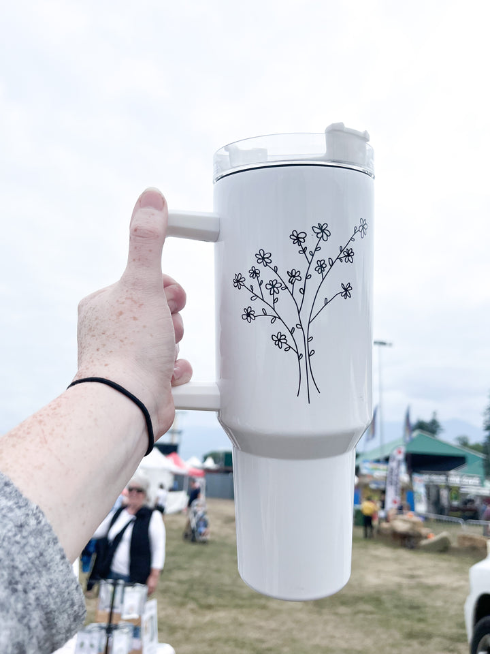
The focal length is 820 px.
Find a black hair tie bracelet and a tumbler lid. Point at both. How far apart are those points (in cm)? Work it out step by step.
Black hair tie bracelet: pixel (131, 398), depth: about 43.7 cm
Tumbler lid: pixel (297, 151), depth: about 47.2 cm
Offset across the image: about 16.6 cm
Depth offset = 47.2 - 43.7 = 3.5 cm
Total distance = sqrt(offset across the image^2 + depth offset^2) = sqrt(16.6^2 + 3.5^2) = 17.0 cm
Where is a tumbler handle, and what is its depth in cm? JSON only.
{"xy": [207, 234], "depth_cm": 50.0}
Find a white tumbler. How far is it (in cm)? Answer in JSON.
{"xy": [291, 348], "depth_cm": 46.1}
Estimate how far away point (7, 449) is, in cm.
39.0
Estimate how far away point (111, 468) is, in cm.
41.7
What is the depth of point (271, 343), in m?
0.464
